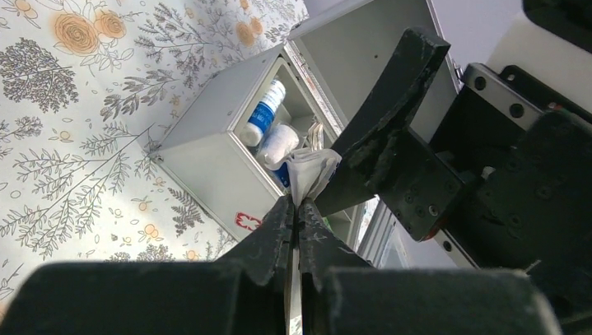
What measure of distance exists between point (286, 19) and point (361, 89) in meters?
0.270

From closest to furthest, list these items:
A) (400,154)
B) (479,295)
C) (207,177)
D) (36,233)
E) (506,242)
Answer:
(479,295), (506,242), (400,154), (36,233), (207,177)

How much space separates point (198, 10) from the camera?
0.470 m

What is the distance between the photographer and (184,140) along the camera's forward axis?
0.347 m

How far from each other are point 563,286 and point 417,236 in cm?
8.2

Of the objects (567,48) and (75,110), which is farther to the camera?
(75,110)

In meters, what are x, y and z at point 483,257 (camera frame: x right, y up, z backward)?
(0.093, -0.044, -0.174)

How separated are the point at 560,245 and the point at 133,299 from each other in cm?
14.9

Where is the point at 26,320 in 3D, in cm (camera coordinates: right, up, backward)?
(-2.4, -1.3, -3.1)

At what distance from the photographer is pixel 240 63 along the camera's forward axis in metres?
0.438

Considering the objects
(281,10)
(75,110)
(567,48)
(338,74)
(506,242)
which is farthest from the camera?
(281,10)

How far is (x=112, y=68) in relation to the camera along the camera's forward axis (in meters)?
0.356

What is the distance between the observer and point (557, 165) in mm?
125

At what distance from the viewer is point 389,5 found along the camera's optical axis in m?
0.378

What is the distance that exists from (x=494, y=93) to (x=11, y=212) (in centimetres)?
33.2

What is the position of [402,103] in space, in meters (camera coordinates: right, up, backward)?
(0.048, 0.029, -0.159)

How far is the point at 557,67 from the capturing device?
0.433 feet

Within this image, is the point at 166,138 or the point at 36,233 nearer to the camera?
the point at 36,233

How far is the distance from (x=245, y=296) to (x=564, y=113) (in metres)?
0.132

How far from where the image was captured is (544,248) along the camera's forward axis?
5.28 inches

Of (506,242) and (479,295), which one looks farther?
(506,242)

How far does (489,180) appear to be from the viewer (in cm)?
15.2

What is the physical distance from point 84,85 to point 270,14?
374 mm
